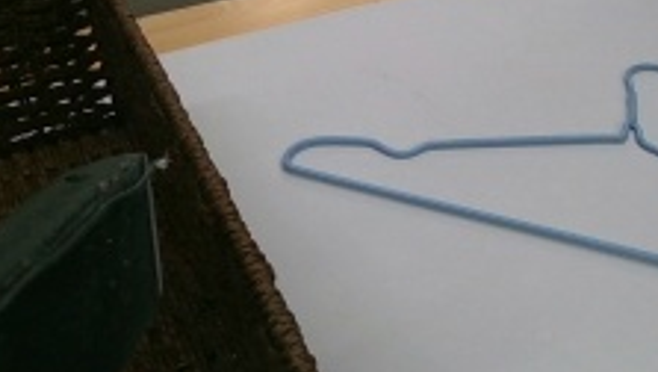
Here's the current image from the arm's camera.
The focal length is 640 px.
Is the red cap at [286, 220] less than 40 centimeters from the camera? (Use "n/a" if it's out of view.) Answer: n/a
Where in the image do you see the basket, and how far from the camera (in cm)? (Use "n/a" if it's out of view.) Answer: [237, 276], 18.1 centimeters
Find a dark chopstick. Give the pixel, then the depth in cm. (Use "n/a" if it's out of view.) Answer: n/a
